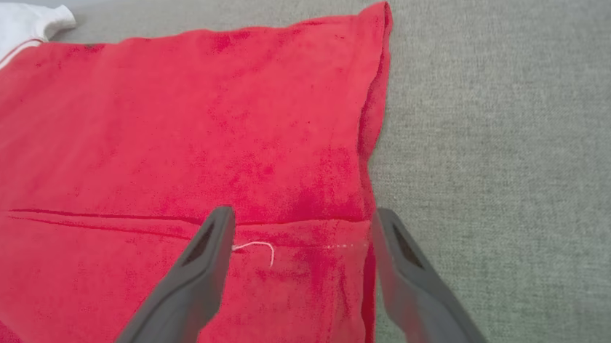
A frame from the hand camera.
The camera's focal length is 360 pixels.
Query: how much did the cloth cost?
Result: i can't tell what it cost from a photo.
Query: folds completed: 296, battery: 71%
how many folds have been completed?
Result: 296 folds have been completed.
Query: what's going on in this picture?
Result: a gripper's two dark fingers are over a folded red cloth lying on a grey surface, with a bit of white fabric in the top left corner.
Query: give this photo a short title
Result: gripper over folded red fabric
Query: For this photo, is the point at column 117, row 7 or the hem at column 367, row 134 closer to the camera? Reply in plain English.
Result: The hem at column 367, row 134 is nearer.
